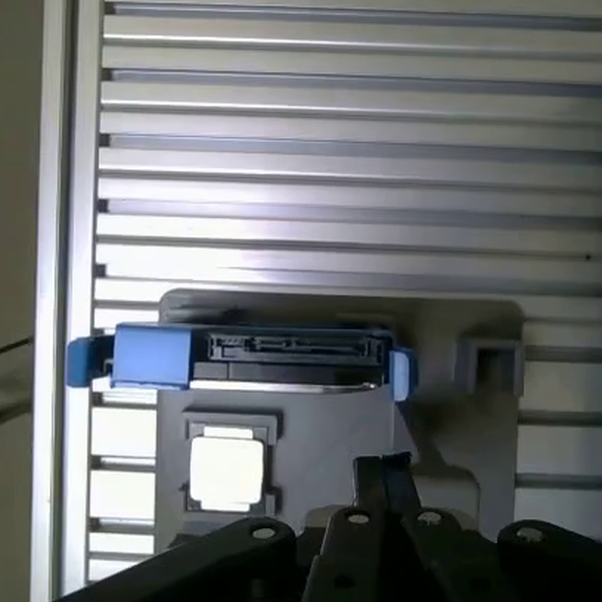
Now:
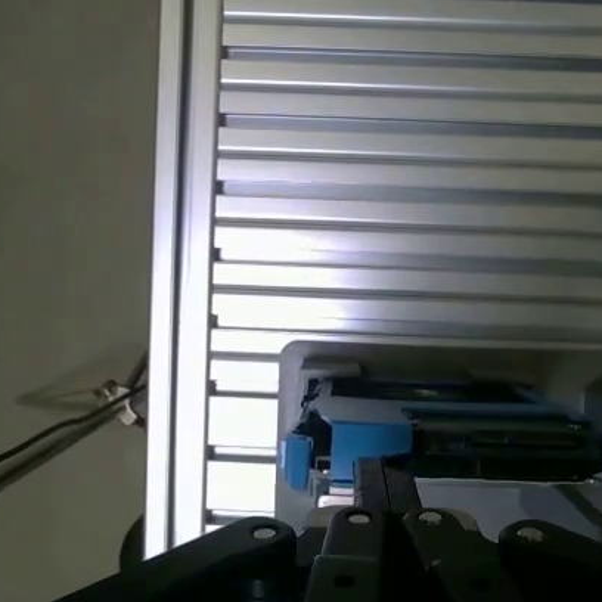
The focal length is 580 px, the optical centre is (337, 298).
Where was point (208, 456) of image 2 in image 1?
[93, 403]
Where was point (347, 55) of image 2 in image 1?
[226, 10]
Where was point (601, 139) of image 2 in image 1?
[474, 91]
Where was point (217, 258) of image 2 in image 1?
[101, 210]
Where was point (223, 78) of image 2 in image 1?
[107, 34]
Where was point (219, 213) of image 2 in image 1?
[102, 165]
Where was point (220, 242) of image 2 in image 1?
[104, 194]
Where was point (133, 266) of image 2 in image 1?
hidden
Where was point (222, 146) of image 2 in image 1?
[105, 100]
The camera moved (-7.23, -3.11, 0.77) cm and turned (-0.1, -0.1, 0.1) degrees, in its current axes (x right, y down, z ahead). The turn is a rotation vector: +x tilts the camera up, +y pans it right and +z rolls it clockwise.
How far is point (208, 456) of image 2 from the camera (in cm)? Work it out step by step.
In image 1: (93, 403)
Lens distortion: small
With the camera's turn undone = (93, 403) rotated by (0.1, 0.1, -0.1) degrees = (94, 402)
Shift in x = 94 - 208 = -114 px
Pixels from centre = 94 - 337 = -243 px
Depth = (focal length * move right - pixels from centre * move ahead) / shift = (580 * (-7.23) - (-243) * 0.77) / (-114) = (-4193.4 - (-187.11)) / (-114) = -4006.29 / (-114) = 35.1 cm
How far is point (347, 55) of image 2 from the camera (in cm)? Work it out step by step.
In image 1: (226, 10)
Lens distortion: small
With the camera's turn undone = (226, 10) rotated by (0.1, 0.1, -0.1) degrees = (226, 9)
Shift in x = 226 - 347 = -121 px
Pixels from centre = 226 - 337 = -111 px
Depth = (focal length * move right - pixels from centre * move ahead) / shift = (580 * (-7.23) - (-111) * 0.77) / (-121) = (-4193.4 - (-85.47)) / (-121) = -4107.93 / (-121) = 33.9 cm
